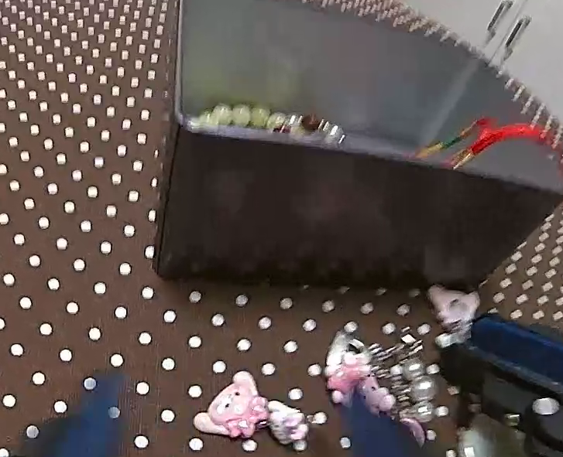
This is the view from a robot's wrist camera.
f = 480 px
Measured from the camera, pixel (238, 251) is 6.3 inches away.
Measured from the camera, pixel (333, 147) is 5.0 inches away.
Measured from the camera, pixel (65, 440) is 3.2 inches away.
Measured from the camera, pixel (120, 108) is 8.4 inches away.
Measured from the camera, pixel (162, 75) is 9.4 inches away.
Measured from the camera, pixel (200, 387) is 5.6 inches away.
